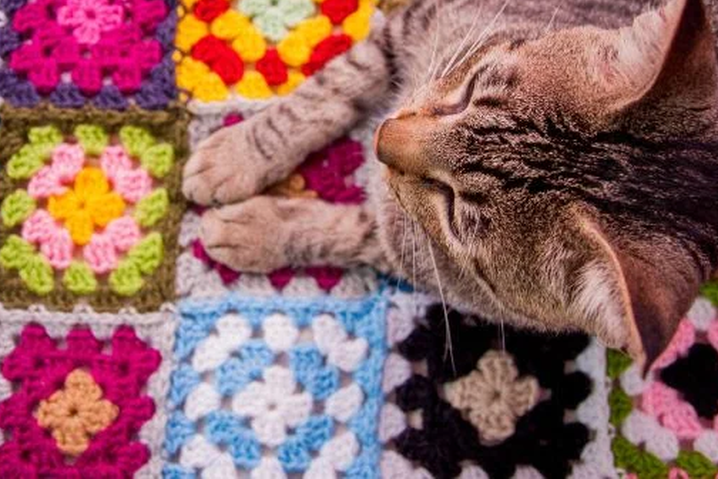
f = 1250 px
**i need the depth for the magenta crochet square at (89, 17)
Use metres.**
Seen from the camera, the magenta crochet square at (89, 17) lies at a depth of 0.497 m.

**Estimate depth: the granny square at (86, 207). Use metres.**
By my estimate, the granny square at (86, 207) is 0.488 m from the camera.

**what depth is the surface at (691, 46) at
Use metres.**
The surface at (691, 46) is at a depth of 0.352 m.

**how far away is the surface at (47, 224) from the camera in this shot
Use metres.**
From the lens, the surface at (47, 224) is about 0.484 m away.

**distance camera the surface at (165, 331)
Use metres.**
The photo places the surface at (165, 331) at a depth of 0.474 m.

**What's the z-distance of the surface at (49, 250) from the camera, in metres?**
Measured from the camera, the surface at (49, 250) is 0.483 m away.

